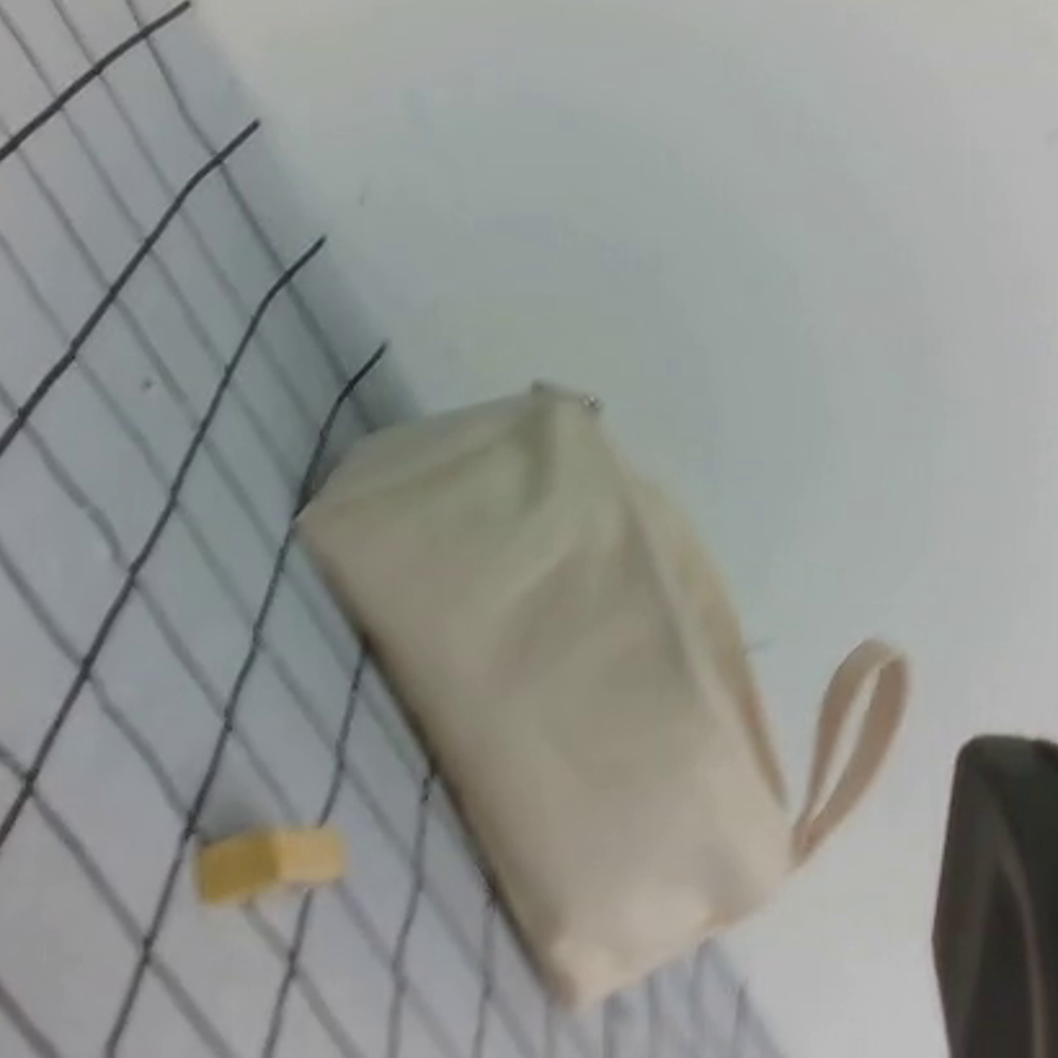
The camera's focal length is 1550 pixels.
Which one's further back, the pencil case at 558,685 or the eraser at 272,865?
The pencil case
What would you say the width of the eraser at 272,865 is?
1.6 centimeters
